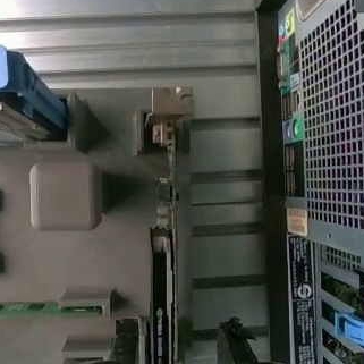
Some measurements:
Input: Out of the holder at (66, 195) and the gpu at (160, 306), which one is the farther away? Return JSON.
Output: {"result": "gpu"}
Input: Can you measure the gpu at (160, 306) to the holder at (66, 195), in meters? Return JSON.
Output: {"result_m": 0.101}
Input: the holder at (66, 195) how wide
Use meters. Return JSON.
Output: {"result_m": 0.030}
